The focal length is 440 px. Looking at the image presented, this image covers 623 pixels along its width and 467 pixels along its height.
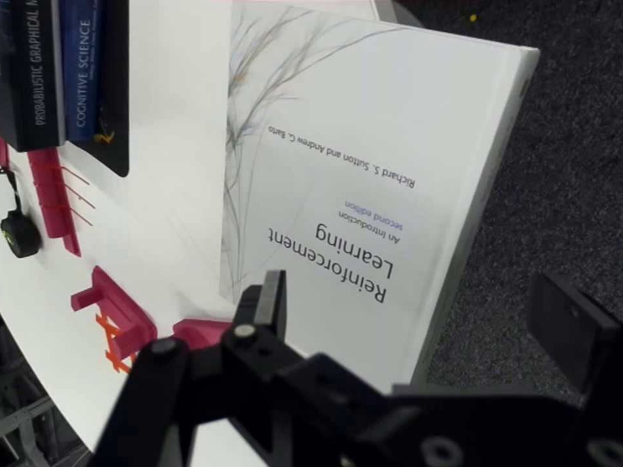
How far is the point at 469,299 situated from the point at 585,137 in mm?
469

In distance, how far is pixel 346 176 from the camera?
270 millimetres

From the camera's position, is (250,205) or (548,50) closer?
(250,205)

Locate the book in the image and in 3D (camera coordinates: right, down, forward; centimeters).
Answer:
[332, 175], at (1.3, -3.6, 27.6)

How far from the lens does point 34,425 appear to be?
10.502 feet

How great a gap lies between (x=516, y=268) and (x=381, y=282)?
0.877 m

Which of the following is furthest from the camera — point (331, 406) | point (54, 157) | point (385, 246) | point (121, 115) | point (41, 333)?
point (41, 333)

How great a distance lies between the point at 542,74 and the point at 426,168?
805mm

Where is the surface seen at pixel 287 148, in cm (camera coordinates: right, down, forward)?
(-1.6, -5.6, 29.2)

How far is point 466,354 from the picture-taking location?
1.191 metres

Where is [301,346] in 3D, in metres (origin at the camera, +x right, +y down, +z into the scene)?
(-0.008, 0.088, 0.347)

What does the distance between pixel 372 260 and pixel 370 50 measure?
0.122 metres

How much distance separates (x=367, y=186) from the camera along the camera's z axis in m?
0.263

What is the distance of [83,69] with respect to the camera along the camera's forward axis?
1.485 ft

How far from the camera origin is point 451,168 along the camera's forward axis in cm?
22.7

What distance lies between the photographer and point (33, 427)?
3187 millimetres

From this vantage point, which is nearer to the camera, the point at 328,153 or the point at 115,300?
the point at 328,153

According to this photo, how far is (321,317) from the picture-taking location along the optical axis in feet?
1.056
